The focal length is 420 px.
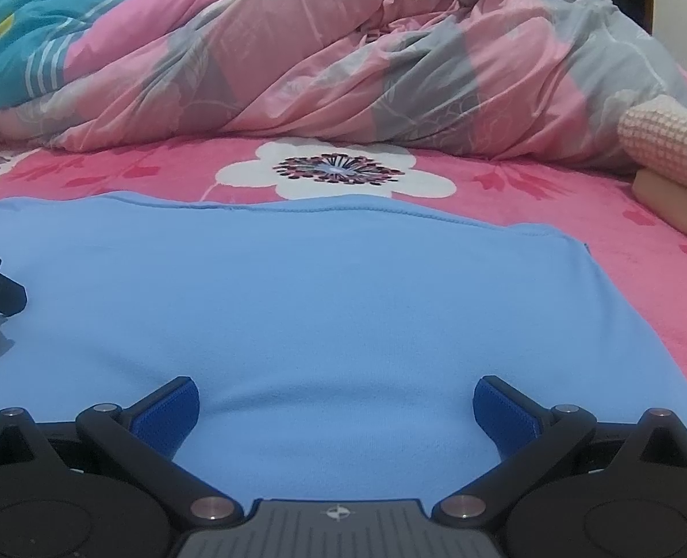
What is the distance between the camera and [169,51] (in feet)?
1.672

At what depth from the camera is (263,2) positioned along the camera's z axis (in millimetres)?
483

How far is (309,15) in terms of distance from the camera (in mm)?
513

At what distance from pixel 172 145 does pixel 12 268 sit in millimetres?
373

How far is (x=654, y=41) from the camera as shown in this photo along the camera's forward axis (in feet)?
1.663

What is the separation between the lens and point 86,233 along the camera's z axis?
0.830 ft

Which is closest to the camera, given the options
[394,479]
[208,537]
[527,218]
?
[208,537]

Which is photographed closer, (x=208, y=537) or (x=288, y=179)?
(x=208, y=537)

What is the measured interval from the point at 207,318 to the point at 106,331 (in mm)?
46

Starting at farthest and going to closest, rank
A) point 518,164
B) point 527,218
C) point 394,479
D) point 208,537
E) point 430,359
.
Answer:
point 518,164 > point 527,218 > point 430,359 > point 394,479 > point 208,537

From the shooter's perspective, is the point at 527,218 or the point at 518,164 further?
the point at 518,164

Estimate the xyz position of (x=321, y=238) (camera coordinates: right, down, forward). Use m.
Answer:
(-0.013, -0.023, 0.246)

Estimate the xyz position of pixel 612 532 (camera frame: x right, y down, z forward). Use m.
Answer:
(0.039, 0.037, 0.045)

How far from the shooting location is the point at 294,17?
0.505 m

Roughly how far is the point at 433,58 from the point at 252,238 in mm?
363

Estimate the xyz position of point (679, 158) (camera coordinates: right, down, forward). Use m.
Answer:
(0.366, -0.131, 0.347)

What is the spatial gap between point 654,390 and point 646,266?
182 millimetres

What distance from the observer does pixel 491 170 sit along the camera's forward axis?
48.4 cm

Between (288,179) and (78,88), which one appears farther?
(78,88)

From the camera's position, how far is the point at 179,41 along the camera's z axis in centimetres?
54.1

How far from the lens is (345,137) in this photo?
529 mm

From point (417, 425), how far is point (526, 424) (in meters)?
0.041

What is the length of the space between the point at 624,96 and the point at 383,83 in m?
0.344
